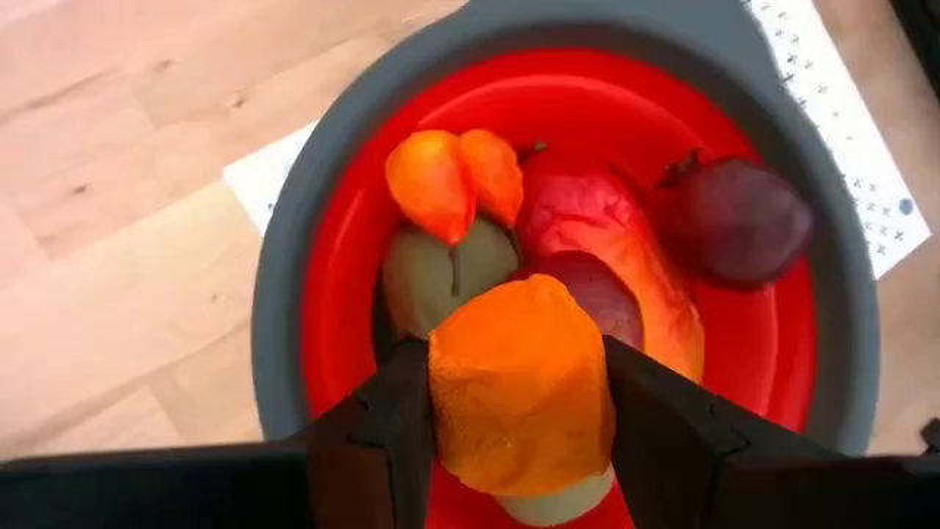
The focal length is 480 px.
I need the red bowl seen at column 585, row 97 at the dark red fruit seen at column 732, row 215. Do I move it left or right in the picture?
right
With the gripper fingers opening to 1 inch, is the dark red fruit seen at column 732, row 215 too wide to fit between them? Answer yes or no.
yes
To land on the dark red fruit seen at column 732, row 215, should the red bowl seen at column 585, row 97 move up or down on screen?
down
